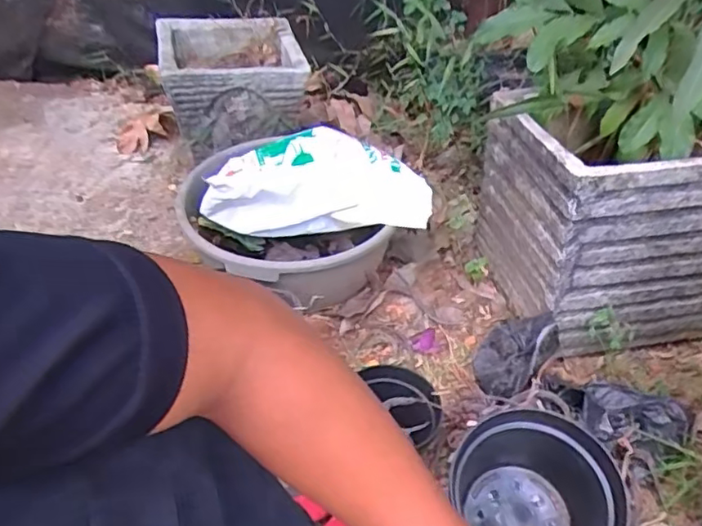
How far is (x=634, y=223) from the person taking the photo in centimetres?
83.3

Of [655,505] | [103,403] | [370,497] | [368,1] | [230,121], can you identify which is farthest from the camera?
[368,1]

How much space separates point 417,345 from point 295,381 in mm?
706

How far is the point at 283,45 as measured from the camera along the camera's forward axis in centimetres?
146.5

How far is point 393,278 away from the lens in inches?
42.63

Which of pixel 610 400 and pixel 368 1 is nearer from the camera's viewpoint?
pixel 610 400

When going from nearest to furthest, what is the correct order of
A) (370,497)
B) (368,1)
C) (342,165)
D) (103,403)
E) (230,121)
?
(103,403)
(370,497)
(342,165)
(230,121)
(368,1)

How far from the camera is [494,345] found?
37.07 inches

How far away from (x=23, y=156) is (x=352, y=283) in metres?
1.066

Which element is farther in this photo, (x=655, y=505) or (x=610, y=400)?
(x=610, y=400)

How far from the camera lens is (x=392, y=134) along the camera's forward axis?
1.525 meters

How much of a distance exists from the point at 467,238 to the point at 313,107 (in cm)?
78.7

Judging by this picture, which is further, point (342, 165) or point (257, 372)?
point (342, 165)

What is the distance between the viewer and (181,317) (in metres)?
0.278

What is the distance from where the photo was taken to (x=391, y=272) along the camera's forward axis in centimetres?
113.6

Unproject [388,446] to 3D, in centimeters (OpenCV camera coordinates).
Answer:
(2.1, 10.4, 34.1)

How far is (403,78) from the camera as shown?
1.436 m

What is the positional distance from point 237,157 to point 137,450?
3.060ft

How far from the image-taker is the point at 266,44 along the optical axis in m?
1.476

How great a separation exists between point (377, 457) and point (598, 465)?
395mm

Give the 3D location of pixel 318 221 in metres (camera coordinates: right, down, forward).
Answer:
(-0.057, -0.072, 1.050)

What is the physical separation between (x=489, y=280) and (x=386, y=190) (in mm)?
265

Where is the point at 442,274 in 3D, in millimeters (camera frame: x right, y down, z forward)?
(174, 21, 1146)
